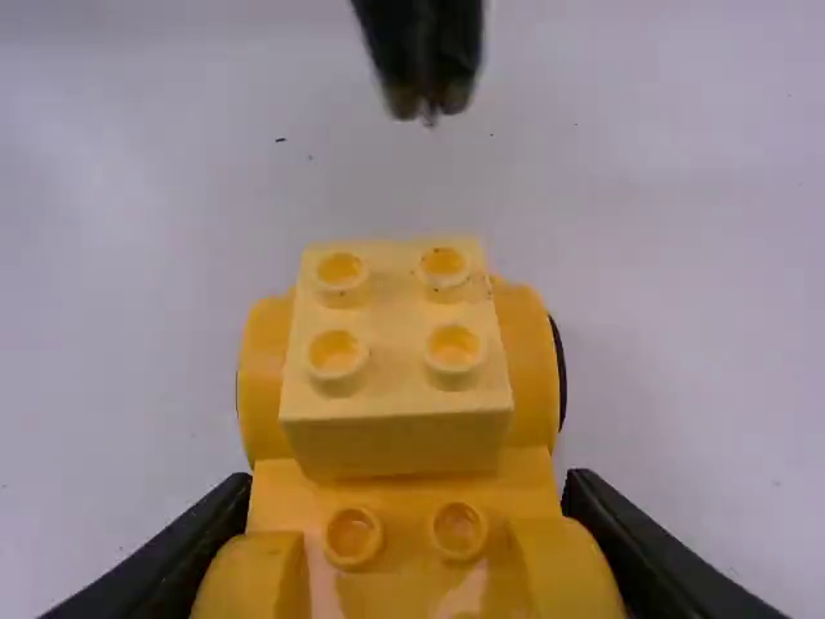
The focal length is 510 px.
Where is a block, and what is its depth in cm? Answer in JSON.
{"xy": [396, 387], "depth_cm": 7.0}
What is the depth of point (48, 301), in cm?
13.7
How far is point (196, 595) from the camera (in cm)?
6.6
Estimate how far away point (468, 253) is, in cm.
8.3
